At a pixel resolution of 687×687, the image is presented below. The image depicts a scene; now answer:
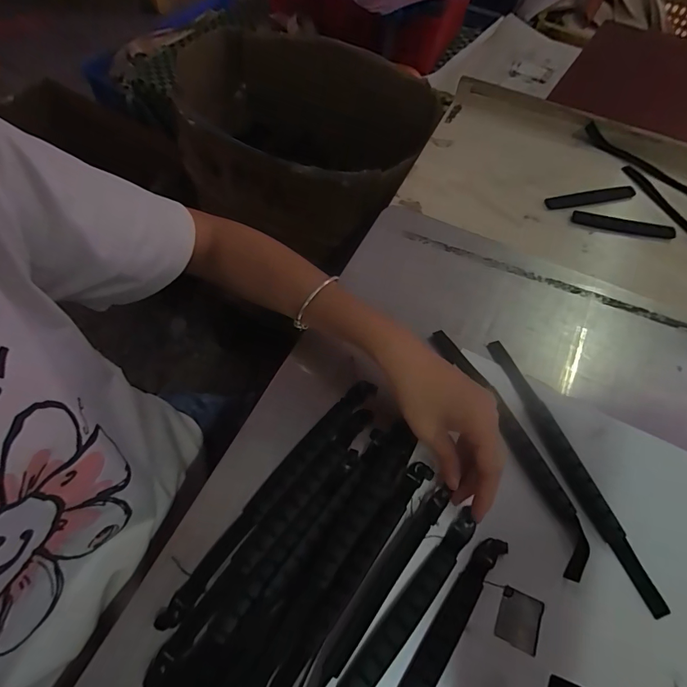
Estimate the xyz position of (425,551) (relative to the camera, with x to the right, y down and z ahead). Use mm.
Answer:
(61, 153, 305)

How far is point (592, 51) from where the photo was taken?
2.608 feet

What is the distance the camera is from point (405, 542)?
1.012 feet

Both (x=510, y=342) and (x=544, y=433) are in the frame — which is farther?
(x=510, y=342)

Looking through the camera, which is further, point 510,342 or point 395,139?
point 395,139

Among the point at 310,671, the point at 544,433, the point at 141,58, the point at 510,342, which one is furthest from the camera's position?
the point at 141,58

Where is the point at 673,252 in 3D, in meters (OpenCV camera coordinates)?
(0.375, -0.103, 0.471)

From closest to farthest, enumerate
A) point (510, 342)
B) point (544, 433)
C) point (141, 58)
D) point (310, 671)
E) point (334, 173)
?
point (310, 671), point (544, 433), point (510, 342), point (334, 173), point (141, 58)

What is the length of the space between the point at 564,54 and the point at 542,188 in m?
0.94

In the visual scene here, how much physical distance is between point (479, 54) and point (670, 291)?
3.304 feet

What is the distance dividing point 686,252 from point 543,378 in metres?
0.26

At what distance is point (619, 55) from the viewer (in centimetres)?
79.7

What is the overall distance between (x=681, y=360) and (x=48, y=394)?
0.53m

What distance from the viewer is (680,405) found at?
378 millimetres

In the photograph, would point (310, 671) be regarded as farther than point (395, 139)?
No

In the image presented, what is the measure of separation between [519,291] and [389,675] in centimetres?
35.5

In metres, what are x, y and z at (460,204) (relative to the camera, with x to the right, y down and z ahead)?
(0.142, -0.168, 0.503)

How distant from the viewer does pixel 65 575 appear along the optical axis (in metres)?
0.31

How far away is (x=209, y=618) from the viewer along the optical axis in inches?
11.20

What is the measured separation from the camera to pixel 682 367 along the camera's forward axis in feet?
1.30

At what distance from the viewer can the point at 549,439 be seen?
35.3 centimetres

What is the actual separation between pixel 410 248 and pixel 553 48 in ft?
3.65

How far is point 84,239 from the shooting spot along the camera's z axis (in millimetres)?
270
